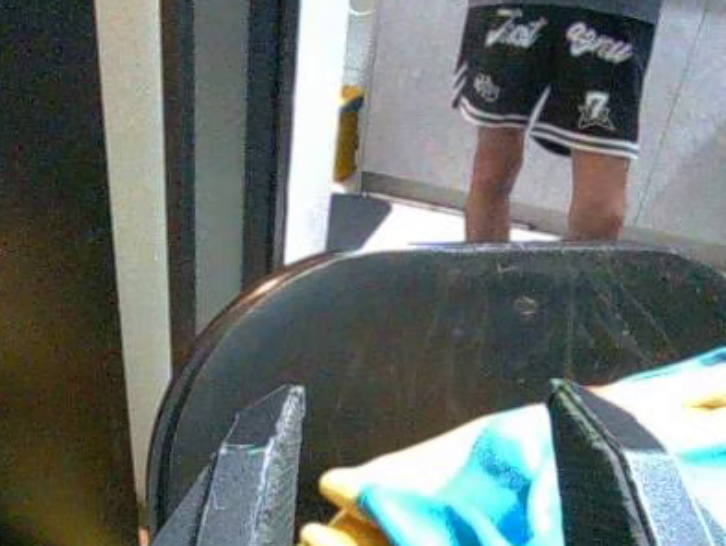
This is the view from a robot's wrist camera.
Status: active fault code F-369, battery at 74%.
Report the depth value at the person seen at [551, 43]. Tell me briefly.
114.9 cm.
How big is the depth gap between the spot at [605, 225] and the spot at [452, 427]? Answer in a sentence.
The gap is 77.1 cm.
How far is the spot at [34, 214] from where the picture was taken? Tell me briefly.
21.9 cm or so.
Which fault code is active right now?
The active fault code is F-369.
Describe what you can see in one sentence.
A person in black shorts with white trim stands beyond a dark, rounded surface, with blue, white and yellow fabric-like material near the two dark gripper fingers.
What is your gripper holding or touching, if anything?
Possibly some blue, white and yellow material
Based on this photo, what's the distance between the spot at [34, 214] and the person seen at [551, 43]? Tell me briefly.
Close to 105.2 cm.
